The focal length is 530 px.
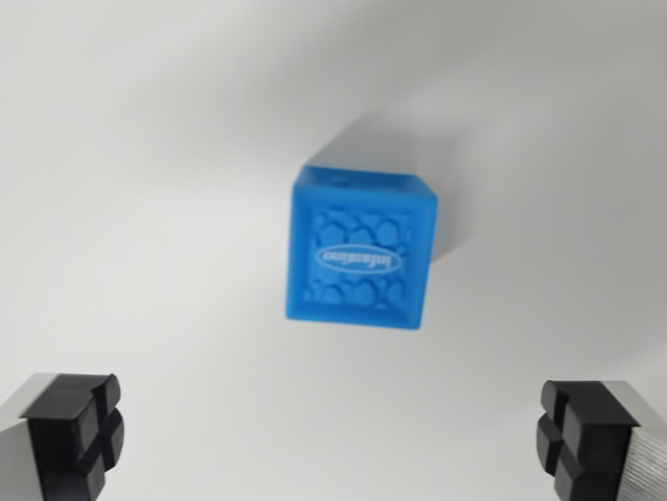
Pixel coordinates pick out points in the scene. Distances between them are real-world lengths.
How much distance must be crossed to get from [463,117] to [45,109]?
0.598 feet

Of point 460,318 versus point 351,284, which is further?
point 460,318

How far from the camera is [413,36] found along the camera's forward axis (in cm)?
22.3

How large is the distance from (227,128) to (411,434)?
180 millimetres

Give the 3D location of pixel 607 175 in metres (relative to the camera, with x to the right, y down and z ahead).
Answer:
(0.120, -0.034, 0.239)

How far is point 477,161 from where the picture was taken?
0.24 meters

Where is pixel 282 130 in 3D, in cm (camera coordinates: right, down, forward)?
(-2.6, -5.4, 23.4)

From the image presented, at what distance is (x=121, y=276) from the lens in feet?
0.83

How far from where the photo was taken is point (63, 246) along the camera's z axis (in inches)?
9.84

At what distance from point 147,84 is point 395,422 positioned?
0.664 feet

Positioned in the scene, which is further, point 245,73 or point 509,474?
point 509,474

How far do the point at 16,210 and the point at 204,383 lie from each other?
0.396ft

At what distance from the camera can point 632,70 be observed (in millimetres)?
226

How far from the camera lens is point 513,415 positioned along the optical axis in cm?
27.6

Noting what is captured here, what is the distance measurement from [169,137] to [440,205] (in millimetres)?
126

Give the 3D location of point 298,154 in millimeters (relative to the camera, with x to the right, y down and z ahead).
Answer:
(-19, -44, 237)

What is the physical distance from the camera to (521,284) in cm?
25.5

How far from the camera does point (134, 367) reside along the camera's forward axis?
0.882ft

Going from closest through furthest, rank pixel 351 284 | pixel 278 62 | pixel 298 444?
pixel 351 284, pixel 278 62, pixel 298 444

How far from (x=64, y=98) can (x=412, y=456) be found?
0.24 m

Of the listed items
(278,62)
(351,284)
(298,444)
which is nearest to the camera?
(351,284)

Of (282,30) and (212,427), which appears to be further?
(212,427)

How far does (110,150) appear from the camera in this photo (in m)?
0.24
